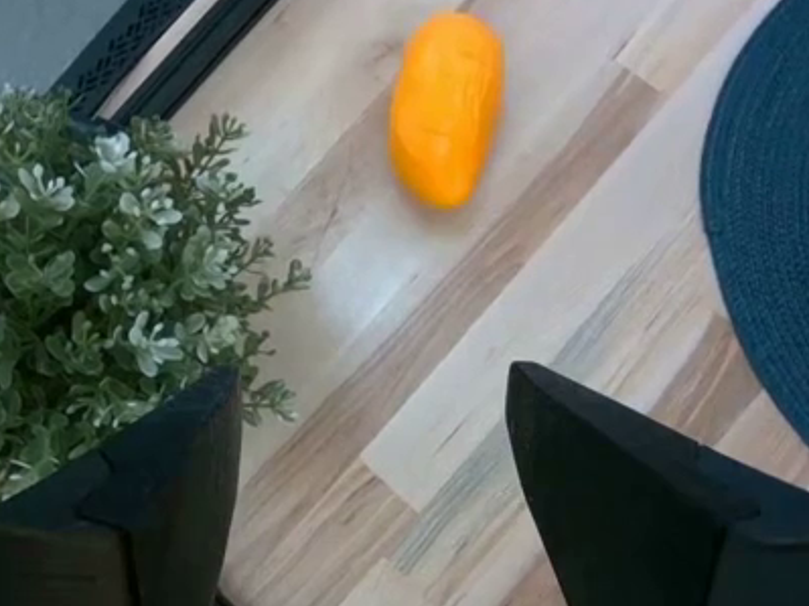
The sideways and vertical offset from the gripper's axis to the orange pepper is 2.4 inches right and 1.2 inches up.
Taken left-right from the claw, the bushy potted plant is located 3.5 inches left.
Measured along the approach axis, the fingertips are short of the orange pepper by 10.2 inches.
